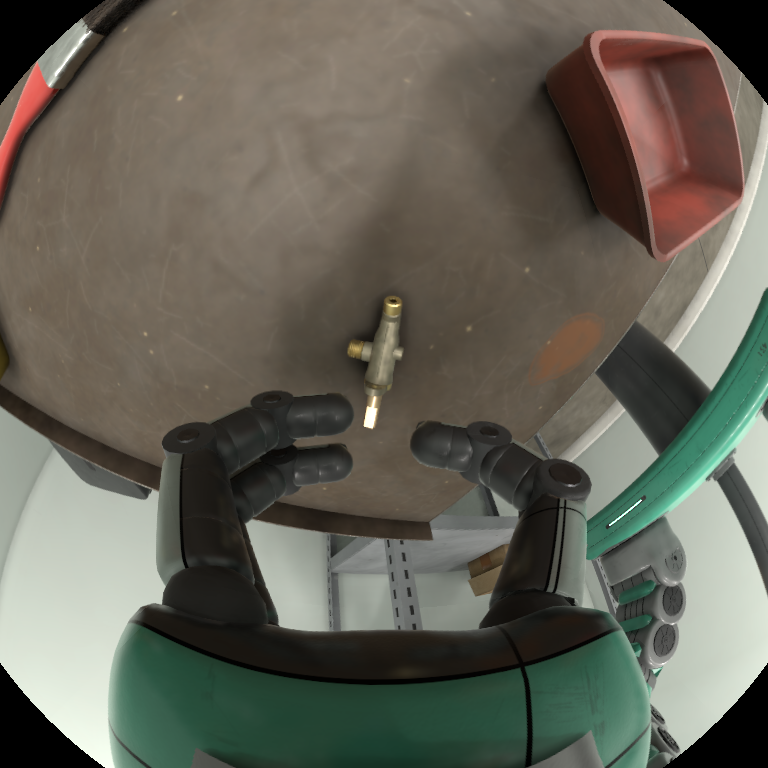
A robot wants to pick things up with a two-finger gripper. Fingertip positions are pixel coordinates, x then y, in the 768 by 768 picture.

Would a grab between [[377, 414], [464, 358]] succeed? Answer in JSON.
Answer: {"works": false, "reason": "misses"}

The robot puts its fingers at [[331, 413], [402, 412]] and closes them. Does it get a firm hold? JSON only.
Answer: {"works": false, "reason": "misses"}

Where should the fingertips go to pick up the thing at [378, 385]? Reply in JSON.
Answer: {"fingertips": [[342, 385], [436, 319]]}

